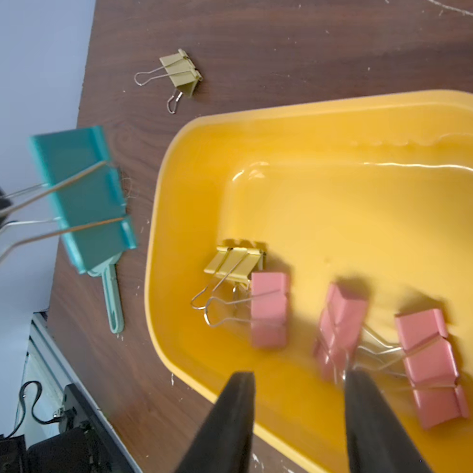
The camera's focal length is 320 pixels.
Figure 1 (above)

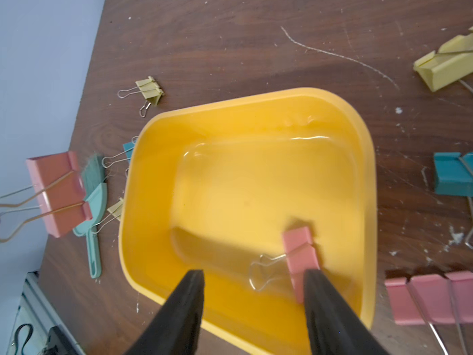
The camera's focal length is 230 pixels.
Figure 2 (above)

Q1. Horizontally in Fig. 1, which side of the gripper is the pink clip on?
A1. right

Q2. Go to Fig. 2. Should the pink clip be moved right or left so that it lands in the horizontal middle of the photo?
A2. right

